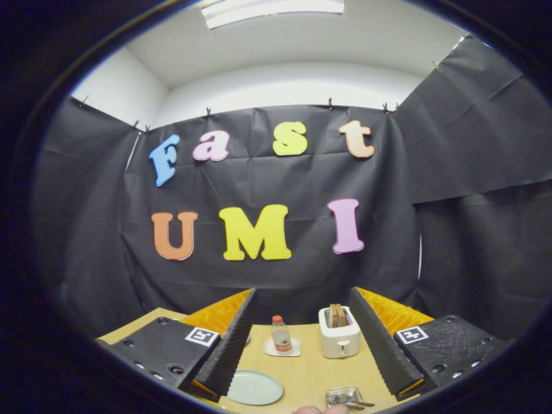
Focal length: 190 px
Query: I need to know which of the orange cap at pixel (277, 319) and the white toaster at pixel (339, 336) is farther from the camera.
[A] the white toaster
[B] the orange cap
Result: [B] the orange cap
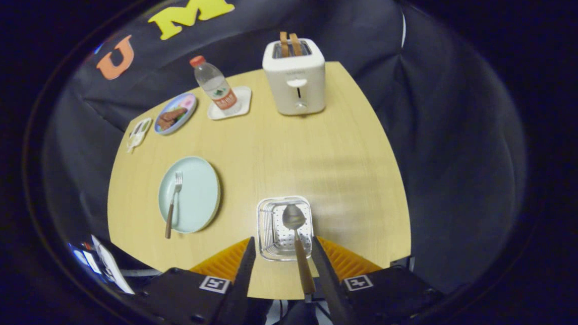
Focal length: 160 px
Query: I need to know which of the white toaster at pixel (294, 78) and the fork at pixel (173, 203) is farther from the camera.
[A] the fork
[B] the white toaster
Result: [A] the fork
